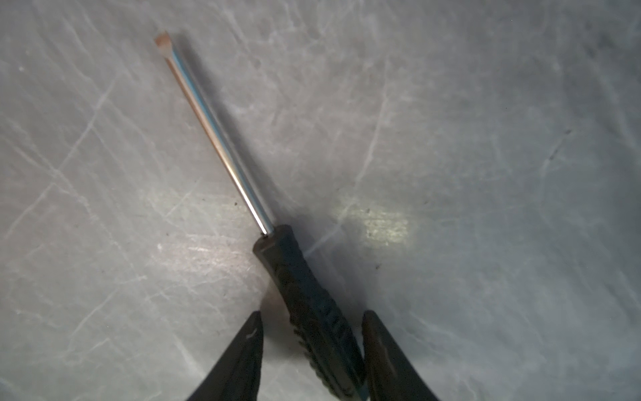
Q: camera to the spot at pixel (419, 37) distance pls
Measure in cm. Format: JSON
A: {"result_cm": 8.0}
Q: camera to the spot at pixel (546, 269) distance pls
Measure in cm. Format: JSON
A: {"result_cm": 9.6}
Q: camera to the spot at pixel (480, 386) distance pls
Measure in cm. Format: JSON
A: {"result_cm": 10.6}
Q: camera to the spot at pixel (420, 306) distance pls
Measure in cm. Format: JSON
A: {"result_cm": 9.8}
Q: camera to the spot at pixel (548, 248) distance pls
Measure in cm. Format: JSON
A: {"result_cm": 9.4}
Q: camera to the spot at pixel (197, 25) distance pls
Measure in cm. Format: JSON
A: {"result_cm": 7.9}
